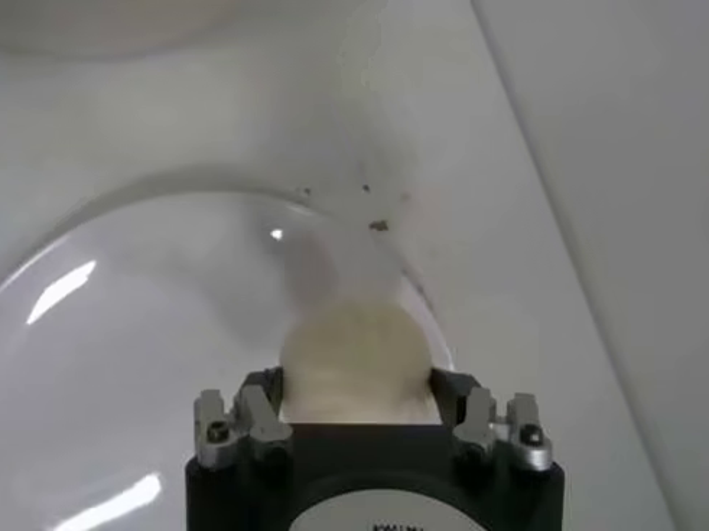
range to the surface at (189, 28) ... 32.9 centimeters
range to the surface at (212, 336) ... 30.1 centimeters
range to the surface at (669, 195) ... 30.5 centimeters
range to the surface at (247, 29) ... 34.3 centimeters
range to the surface at (22, 357) ... 25.9 centimeters
range to the surface at (211, 110) ... 32.6 centimeters
sensor-to-surface at (101, 482) distance ... 27.0 centimeters
